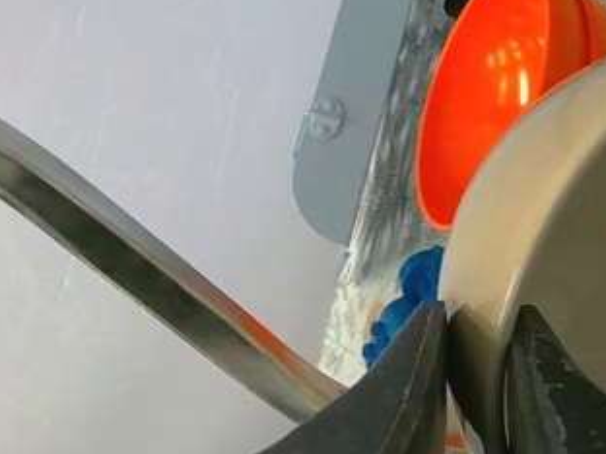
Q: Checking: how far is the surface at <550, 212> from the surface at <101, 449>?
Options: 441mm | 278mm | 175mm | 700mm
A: 700mm
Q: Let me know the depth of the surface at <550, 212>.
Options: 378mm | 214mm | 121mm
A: 121mm
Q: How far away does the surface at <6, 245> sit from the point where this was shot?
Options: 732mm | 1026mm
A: 732mm
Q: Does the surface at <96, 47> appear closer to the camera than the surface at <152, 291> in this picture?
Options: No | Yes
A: No
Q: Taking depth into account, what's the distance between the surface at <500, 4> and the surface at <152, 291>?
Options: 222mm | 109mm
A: 222mm
